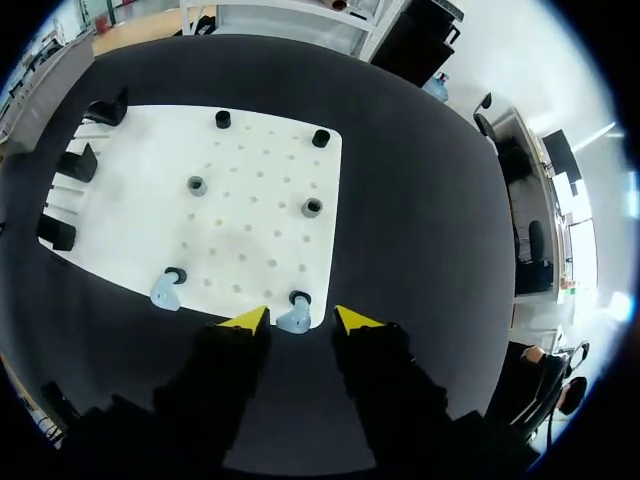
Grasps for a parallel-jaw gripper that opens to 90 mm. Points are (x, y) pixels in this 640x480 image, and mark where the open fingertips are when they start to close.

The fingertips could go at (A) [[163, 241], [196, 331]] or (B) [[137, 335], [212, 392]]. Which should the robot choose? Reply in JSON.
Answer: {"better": "A", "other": "misses"}

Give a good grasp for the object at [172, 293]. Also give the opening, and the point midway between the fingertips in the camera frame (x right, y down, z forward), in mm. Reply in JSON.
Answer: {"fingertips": [[143, 257], [215, 320]], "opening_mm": 62, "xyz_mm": [-81, 34, 108]}

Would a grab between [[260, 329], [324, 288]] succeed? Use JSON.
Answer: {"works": true}

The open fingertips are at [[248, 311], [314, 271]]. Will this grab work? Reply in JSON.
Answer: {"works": false, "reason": "slips"}

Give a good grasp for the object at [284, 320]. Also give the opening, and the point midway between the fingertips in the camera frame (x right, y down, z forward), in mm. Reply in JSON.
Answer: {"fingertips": [[267, 290], [316, 323]], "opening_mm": 38, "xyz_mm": [-9, 46, 126]}

